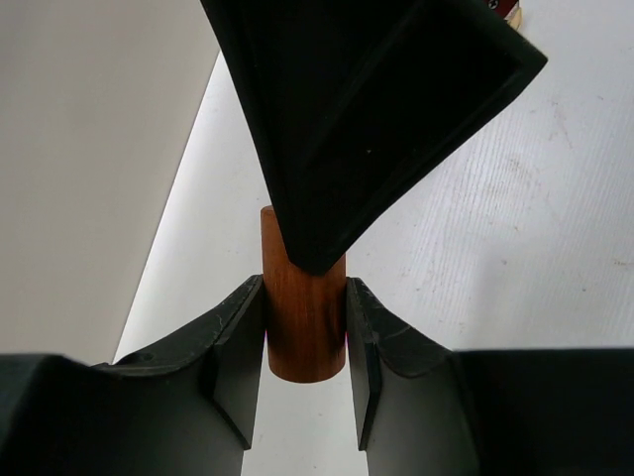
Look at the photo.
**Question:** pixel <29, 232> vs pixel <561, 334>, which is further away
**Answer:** pixel <29, 232>

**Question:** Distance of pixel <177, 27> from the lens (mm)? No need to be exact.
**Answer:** 506mm

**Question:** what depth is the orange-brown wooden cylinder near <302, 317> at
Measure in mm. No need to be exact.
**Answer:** 129mm

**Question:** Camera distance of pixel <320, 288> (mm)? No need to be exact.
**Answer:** 129mm

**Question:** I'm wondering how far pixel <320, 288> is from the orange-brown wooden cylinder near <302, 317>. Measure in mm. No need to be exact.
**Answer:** 12mm

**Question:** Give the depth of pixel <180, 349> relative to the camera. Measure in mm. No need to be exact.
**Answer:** 80mm

